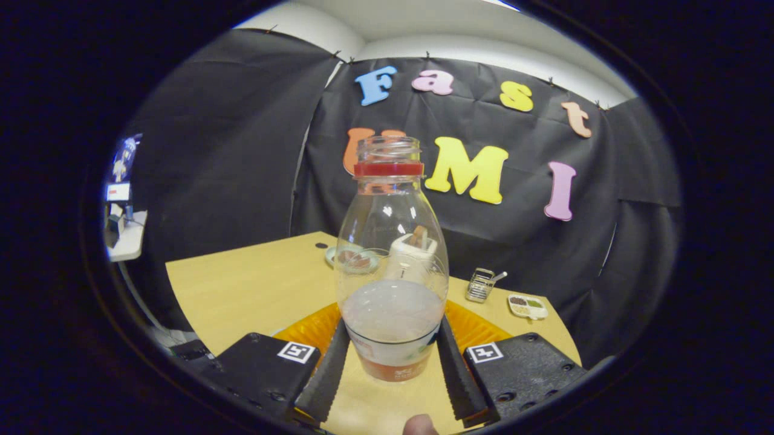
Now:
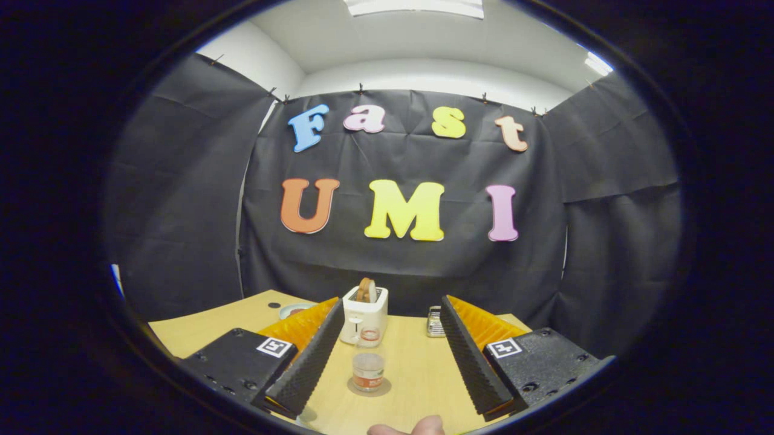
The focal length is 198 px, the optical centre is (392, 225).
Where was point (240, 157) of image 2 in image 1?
[305, 107]
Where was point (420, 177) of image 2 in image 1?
[486, 140]
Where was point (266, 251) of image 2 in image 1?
[323, 195]
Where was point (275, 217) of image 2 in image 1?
[337, 161]
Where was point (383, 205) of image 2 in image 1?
[446, 160]
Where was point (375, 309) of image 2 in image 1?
[424, 256]
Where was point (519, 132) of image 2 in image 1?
[584, 119]
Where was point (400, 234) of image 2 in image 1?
[460, 191]
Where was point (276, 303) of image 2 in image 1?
[323, 244]
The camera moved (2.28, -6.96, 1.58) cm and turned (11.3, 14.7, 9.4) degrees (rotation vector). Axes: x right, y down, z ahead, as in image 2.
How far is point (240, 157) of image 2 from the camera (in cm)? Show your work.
In image 1: (305, 107)
Lens distortion: too large to triangulate
Depth by eye ≈ 88.7 cm
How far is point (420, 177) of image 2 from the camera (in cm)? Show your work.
In image 1: (486, 140)
Lens distortion: too large to triangulate
Depth by eye ≈ 90.4 cm
